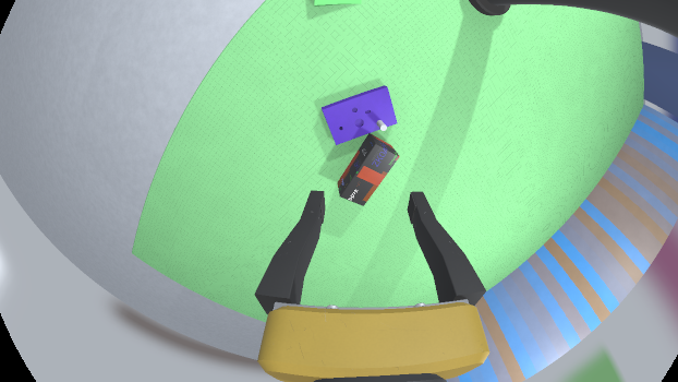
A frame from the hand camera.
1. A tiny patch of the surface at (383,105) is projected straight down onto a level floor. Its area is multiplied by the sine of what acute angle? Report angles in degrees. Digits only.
90
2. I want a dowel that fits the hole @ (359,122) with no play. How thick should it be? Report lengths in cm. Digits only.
1.3
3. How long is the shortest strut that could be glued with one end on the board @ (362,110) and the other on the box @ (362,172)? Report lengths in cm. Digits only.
0.5
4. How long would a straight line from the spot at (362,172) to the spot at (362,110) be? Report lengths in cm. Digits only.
8.6
